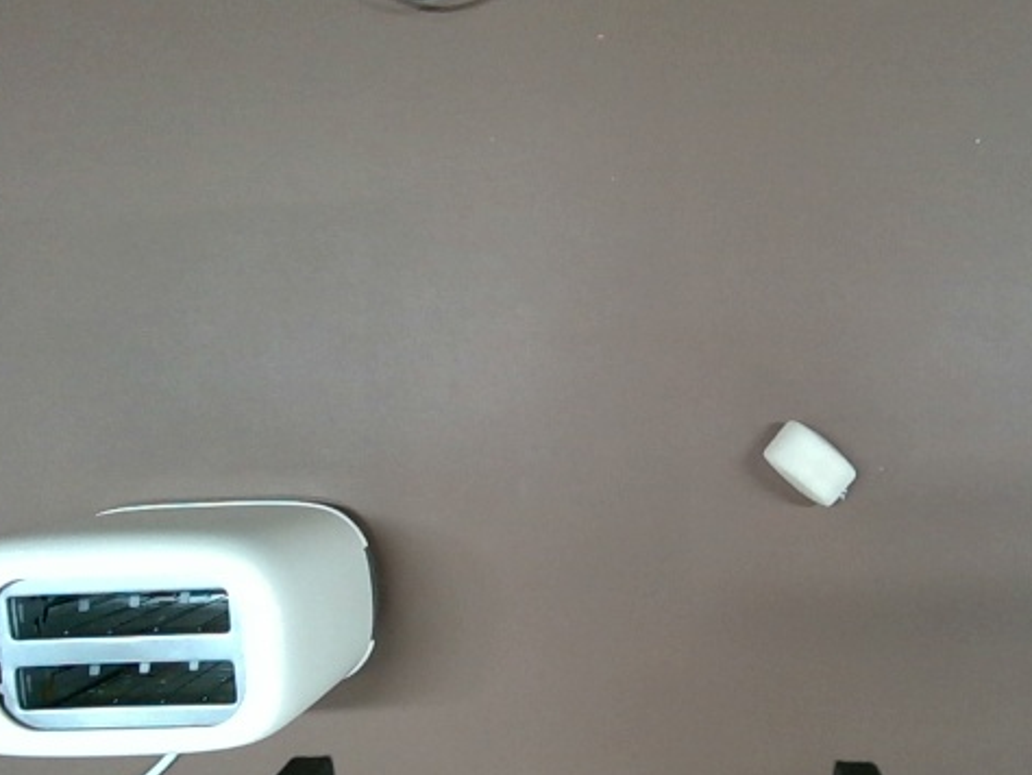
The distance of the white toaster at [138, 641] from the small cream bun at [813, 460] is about 42.9 cm.
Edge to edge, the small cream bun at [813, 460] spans 4.0 cm.
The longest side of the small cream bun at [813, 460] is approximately 6.4 cm.
